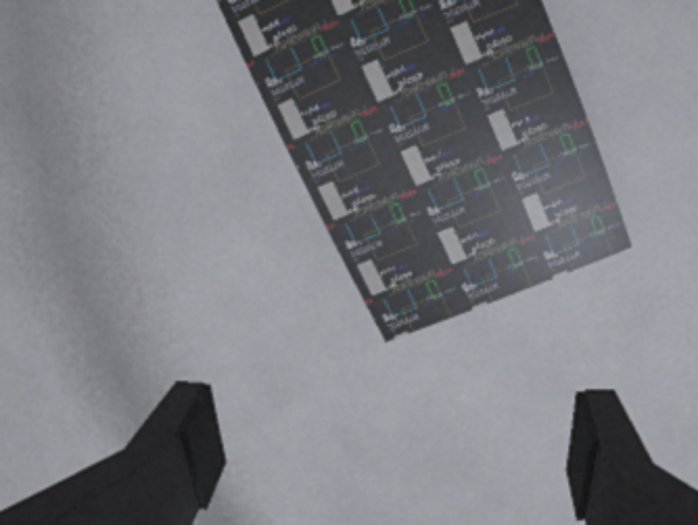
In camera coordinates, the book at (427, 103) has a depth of 34.7 cm.
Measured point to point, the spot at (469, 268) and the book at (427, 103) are 9.8 cm apart.
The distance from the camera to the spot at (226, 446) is 47.2 cm.
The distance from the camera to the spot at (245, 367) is 44.2 cm.
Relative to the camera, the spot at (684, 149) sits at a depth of 34.8 cm.
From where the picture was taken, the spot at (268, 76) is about 35.3 cm away.
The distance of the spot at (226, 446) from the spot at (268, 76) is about 26.4 cm.
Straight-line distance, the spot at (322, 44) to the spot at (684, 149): 21.3 cm.
